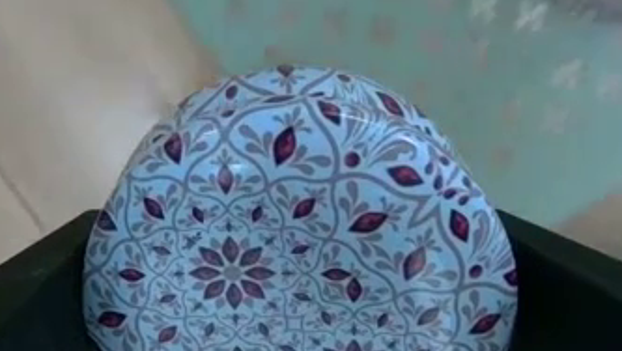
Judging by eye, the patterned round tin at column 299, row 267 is 8 cm from the camera.
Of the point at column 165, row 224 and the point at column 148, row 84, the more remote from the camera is the point at column 148, row 84.
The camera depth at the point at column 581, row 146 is 29 cm.
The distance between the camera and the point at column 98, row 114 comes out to 27 cm.
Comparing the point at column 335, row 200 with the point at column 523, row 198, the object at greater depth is the point at column 523, row 198.
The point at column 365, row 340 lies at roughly 9 cm from the camera.
